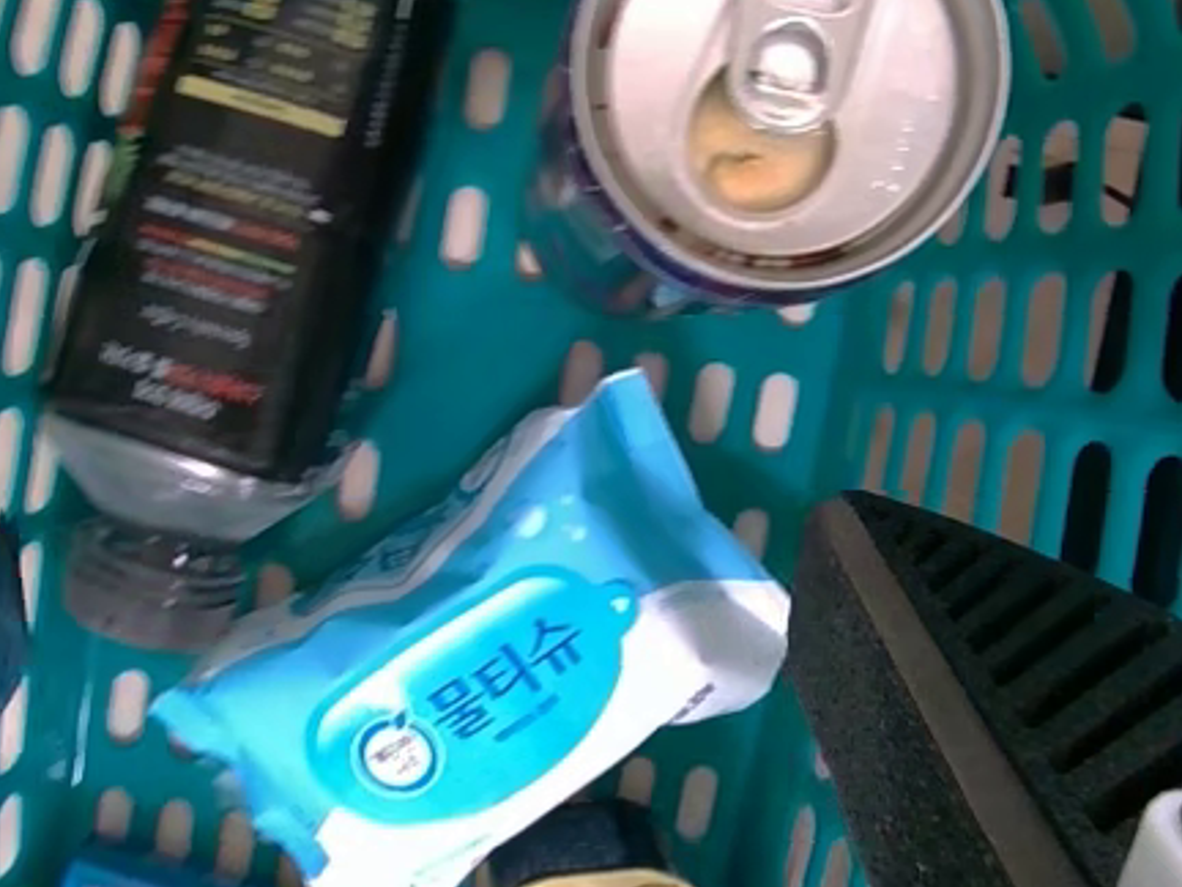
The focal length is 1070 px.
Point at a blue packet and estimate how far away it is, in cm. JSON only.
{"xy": [422, 704], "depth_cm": 24.1}
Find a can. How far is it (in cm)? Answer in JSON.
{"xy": [783, 78], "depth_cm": 13.6}
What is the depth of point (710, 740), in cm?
30.1
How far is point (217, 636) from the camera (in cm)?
25.8
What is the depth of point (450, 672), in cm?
23.9
